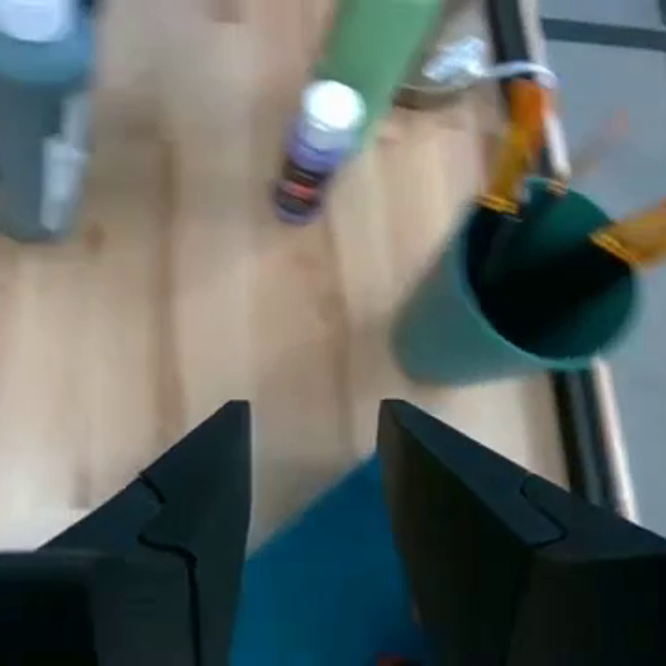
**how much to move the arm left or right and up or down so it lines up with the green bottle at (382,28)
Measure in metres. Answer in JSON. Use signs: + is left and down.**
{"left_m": -0.042, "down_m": -0.090}

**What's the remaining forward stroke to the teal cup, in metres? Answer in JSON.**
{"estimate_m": 0.164}

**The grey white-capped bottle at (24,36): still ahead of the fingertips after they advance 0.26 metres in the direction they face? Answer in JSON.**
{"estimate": false}

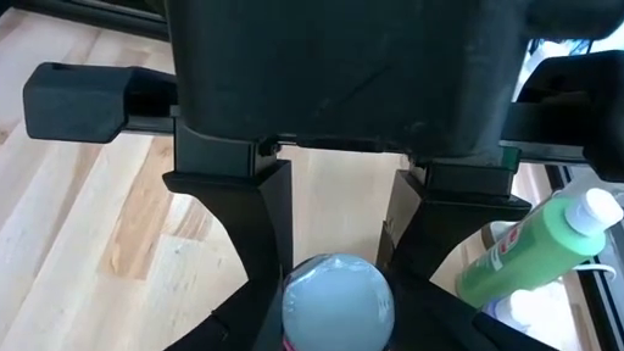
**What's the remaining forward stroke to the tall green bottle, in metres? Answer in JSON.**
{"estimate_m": 0.165}

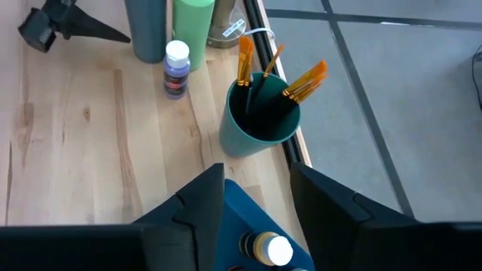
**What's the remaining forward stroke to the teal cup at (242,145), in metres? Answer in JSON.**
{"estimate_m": 0.172}

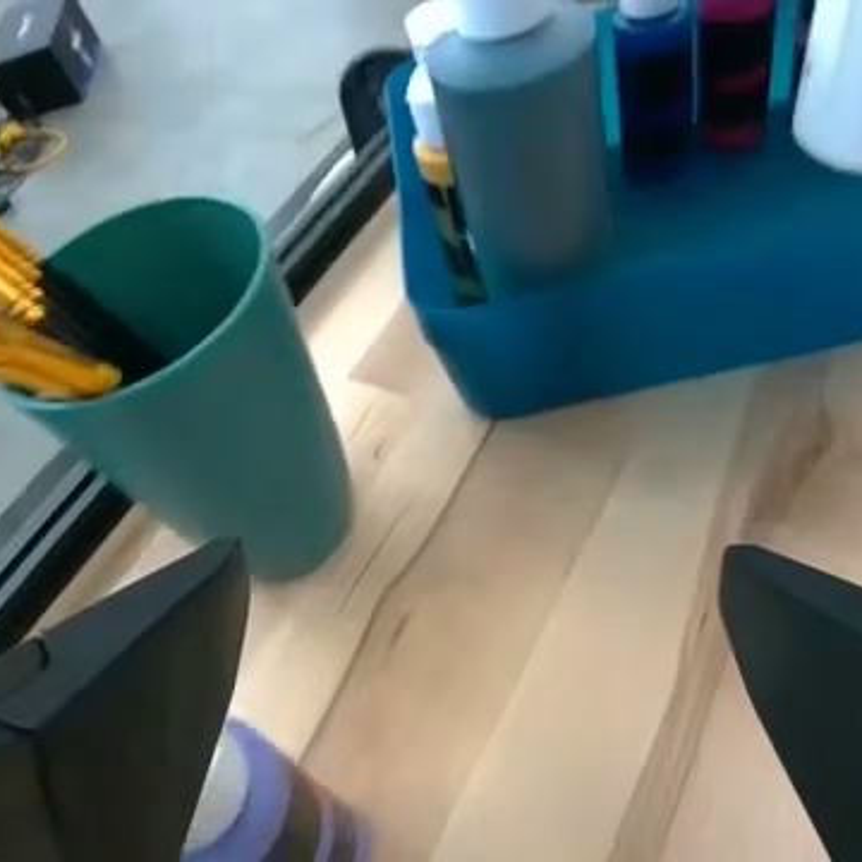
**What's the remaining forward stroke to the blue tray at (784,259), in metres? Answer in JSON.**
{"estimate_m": 0.159}

